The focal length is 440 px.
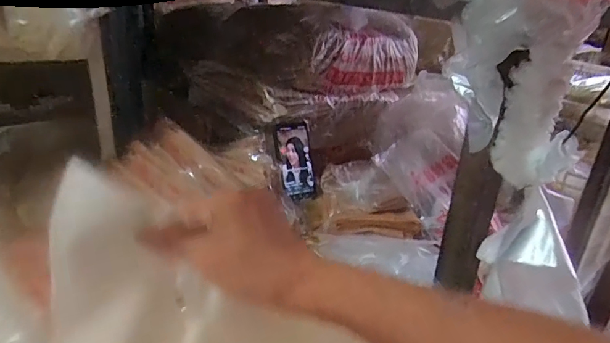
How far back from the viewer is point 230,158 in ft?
2.56

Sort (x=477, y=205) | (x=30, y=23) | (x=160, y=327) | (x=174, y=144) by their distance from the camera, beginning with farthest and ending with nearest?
(x=174, y=144) → (x=30, y=23) → (x=477, y=205) → (x=160, y=327)

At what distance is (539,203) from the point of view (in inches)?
15.48

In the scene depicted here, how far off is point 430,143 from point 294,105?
0.27 m

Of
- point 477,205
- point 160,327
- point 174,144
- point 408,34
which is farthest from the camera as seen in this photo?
point 408,34

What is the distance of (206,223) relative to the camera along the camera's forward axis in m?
0.27

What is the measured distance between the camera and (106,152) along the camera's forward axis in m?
0.78

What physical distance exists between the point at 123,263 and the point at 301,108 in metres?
0.60

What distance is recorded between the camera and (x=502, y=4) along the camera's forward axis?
1.056 ft

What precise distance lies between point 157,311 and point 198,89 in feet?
2.46

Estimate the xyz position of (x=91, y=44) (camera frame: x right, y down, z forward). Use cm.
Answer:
(-33.4, -20.0, 69.0)

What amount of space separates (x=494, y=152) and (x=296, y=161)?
0.49 metres

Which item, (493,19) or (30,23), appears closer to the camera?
(493,19)

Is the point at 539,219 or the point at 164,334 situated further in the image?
the point at 539,219

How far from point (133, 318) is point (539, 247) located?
333 millimetres

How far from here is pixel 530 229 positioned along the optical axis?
15.25 inches

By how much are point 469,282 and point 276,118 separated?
0.48m

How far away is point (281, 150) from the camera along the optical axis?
2.784 ft

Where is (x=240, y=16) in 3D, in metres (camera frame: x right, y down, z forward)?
(-0.135, -0.325, 0.918)

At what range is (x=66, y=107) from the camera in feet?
3.84

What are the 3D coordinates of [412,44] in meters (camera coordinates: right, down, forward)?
(0.260, -0.309, 1.049)

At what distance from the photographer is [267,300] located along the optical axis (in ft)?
0.85
